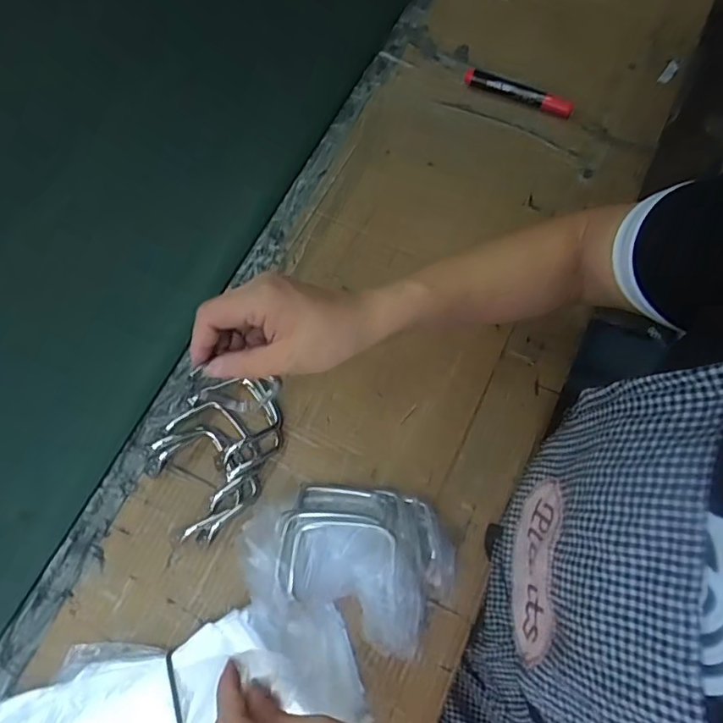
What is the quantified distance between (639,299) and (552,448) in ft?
0.397

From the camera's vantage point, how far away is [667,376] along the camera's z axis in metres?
0.279

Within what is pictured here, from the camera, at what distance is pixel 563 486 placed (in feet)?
1.134

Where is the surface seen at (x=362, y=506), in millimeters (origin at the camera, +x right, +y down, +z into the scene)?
(1, 129, 477)

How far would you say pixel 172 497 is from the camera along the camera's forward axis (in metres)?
0.496

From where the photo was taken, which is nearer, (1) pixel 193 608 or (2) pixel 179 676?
(2) pixel 179 676

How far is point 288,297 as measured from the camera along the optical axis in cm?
36.1

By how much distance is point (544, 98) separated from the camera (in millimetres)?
600

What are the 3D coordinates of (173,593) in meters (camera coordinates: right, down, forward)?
(-0.164, 0.202, 0.470)

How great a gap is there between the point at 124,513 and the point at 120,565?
44 millimetres

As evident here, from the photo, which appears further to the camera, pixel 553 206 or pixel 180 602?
pixel 553 206

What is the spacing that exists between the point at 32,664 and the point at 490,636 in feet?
1.255

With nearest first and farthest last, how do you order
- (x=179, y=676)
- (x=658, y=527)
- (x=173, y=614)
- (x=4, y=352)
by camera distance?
(x=658, y=527)
(x=179, y=676)
(x=173, y=614)
(x=4, y=352)

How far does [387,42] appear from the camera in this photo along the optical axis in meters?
0.673

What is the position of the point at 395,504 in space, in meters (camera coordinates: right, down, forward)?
(0.031, 0.127, 0.480)

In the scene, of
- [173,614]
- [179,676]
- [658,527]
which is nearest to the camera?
[658,527]

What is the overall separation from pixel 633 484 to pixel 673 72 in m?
0.550

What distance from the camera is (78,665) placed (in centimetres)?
44.0

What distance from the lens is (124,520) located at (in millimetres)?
488

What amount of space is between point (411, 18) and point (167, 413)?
0.551 m

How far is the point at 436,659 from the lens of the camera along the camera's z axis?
450mm

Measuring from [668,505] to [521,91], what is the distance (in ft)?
1.666

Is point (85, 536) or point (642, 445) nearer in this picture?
point (642, 445)
